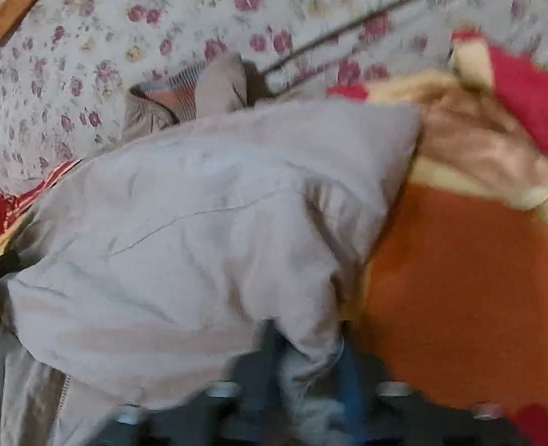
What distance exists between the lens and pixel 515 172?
139 millimetres

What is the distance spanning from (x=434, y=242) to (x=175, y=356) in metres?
0.132

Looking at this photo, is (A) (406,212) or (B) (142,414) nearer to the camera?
(B) (142,414)

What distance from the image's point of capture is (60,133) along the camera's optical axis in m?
0.373

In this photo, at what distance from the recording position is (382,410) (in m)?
0.068

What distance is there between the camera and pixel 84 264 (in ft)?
0.570

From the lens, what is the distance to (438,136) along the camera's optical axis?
0.180 m

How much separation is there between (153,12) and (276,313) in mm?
340

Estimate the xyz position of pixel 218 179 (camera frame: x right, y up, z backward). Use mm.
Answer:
(-28, 22, -155)

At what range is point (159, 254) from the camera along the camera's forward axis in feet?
0.481

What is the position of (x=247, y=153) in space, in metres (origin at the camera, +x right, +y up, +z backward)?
(-0.014, 0.036, -0.159)

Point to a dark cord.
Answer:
(383, 9)

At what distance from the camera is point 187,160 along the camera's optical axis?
0.569 ft

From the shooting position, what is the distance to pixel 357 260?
134mm

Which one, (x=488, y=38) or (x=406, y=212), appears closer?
(x=406, y=212)

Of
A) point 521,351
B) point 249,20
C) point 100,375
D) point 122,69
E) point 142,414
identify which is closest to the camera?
point 142,414

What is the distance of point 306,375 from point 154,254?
0.097 metres

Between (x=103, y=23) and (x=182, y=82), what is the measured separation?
0.167 meters
